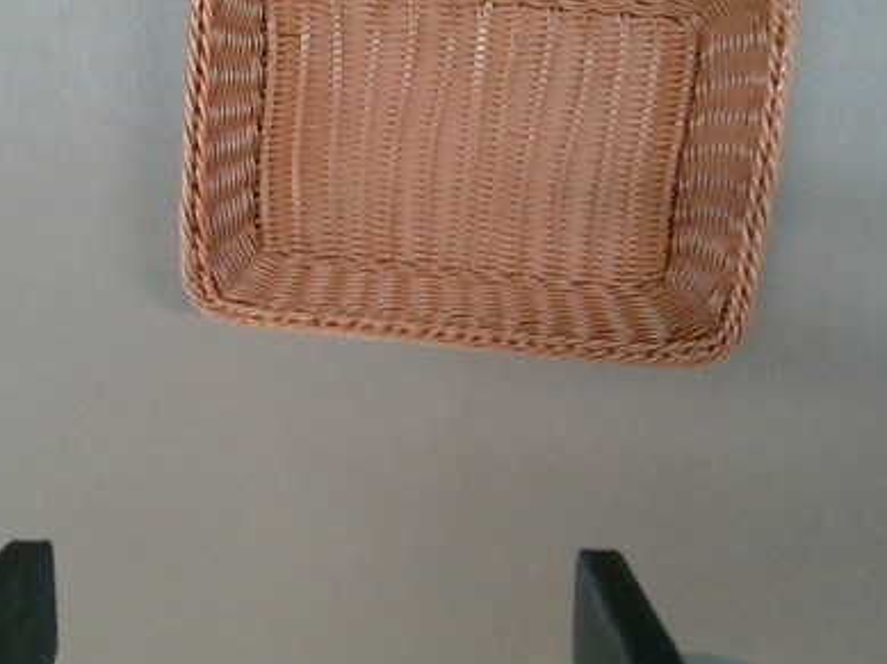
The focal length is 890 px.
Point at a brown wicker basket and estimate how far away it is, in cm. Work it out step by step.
Location: (468, 133)
Opposite edges: (187, 104), (777, 163)
Size in pixels = √((777 − 187)² + (163 − 104)²) = 593 px
Real size ≈ 34.4 cm
Depth = focal length × real size / size in pixels = 890 × 34.4 / 593 = 51.6 cm
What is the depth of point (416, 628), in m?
0.643
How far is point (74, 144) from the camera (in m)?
0.582
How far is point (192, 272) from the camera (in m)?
0.534
